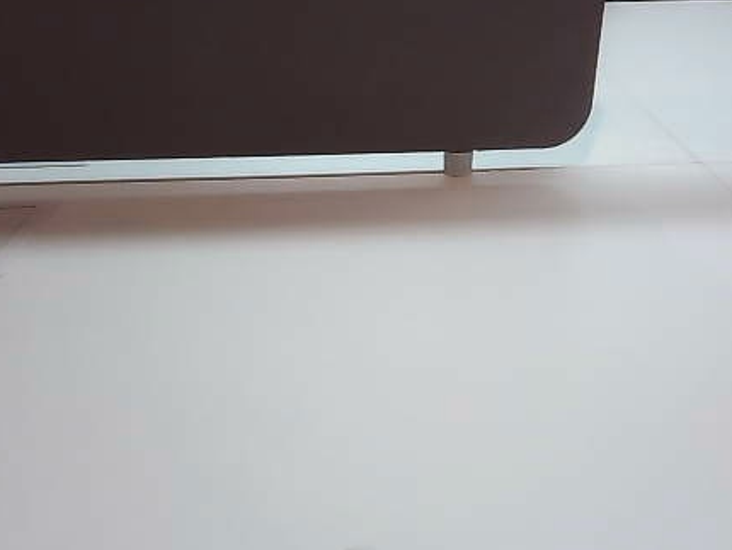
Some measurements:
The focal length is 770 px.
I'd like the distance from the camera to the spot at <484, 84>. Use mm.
588 millimeters
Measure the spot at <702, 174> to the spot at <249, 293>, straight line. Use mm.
389 millimeters
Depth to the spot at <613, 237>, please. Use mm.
526 millimeters
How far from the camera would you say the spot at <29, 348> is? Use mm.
425 millimeters
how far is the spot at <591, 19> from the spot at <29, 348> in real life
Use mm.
436 millimeters
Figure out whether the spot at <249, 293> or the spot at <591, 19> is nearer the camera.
the spot at <249, 293>
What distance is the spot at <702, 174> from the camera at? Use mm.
624 millimeters
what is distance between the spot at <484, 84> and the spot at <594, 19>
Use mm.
91 millimeters
